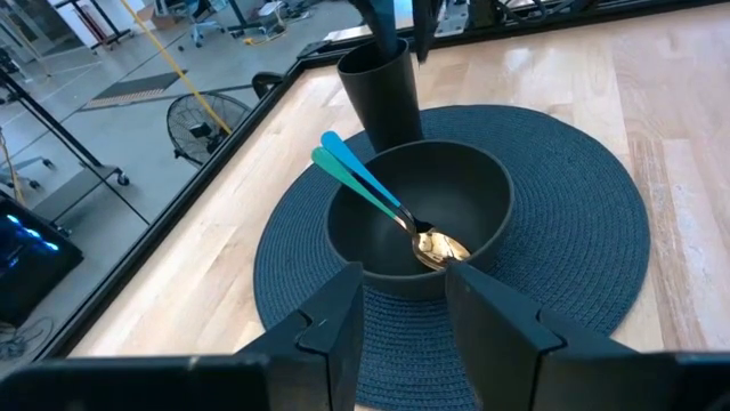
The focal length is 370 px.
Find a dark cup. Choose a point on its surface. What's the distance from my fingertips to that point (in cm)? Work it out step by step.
Where the fingertips would meet: at (402, 273), depth ~ 11.0 cm
Dark cup: at (379, 81), depth ~ 37.0 cm
Forward = object depth - fingertip depth = 37.0 - 11.0 = 26.0 cm
Right of the fingertips ~ 0.1 cm
Down from the fingertips ~ -14.7 cm
Straight-line distance = sqrt(forward**2 + right**2 + down**2) = sqrt(26.0**2 + 0.1**2 + (-14.7)**2) = 29.9 cm
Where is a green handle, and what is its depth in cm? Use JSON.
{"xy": [323, 159], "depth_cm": 33.1}
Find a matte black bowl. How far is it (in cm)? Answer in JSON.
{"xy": [449, 182], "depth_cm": 33.8}
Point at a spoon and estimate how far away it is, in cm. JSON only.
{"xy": [437, 247], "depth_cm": 30.8}
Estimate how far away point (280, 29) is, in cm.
409.9
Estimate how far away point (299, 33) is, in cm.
381.1
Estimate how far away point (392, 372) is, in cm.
27.4
